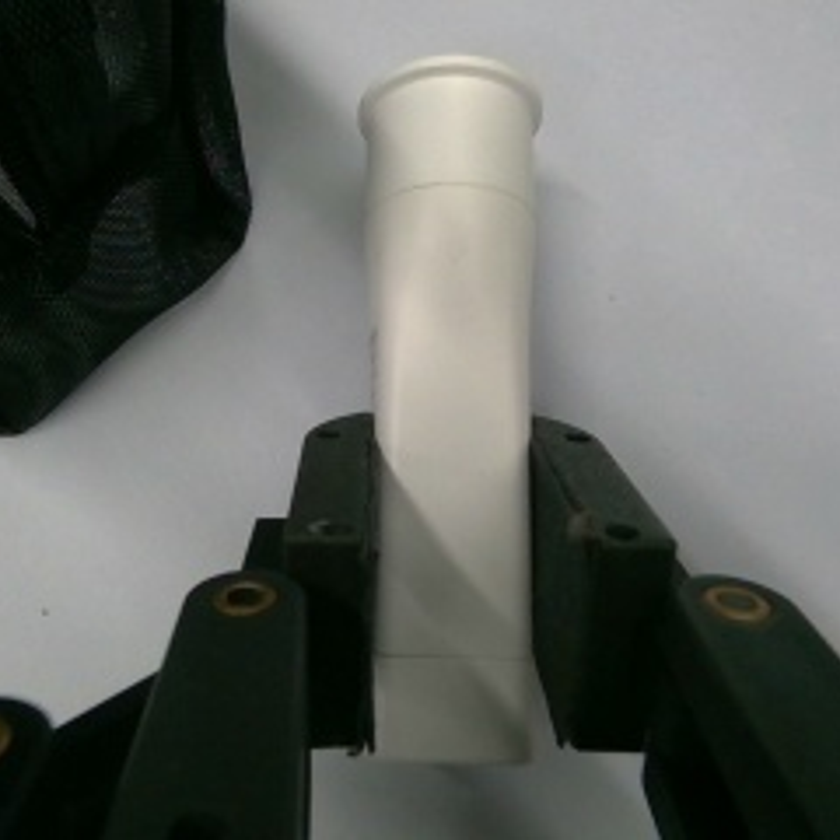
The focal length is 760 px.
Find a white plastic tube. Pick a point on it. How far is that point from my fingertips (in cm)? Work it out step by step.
Where the fingertips would meet: pixel (430, 463), depth ≈ 11.2 cm
White plastic tube: pixel (449, 113), depth ≈ 8.6 cm
Forward = object depth - fingertip depth = 8.6 - 11.2 = -2.6 cm
Right of the fingertips ≈ 0.0 cm
Down from the fingertips ≈ -4.1 cm
Total distance = √(forward² + right² + down²) = √((-2.6)² + 0.0² + (-4.1)²) = 4.9 cm
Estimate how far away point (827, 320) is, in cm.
11.9
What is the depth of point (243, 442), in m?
0.117
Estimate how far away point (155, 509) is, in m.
0.114
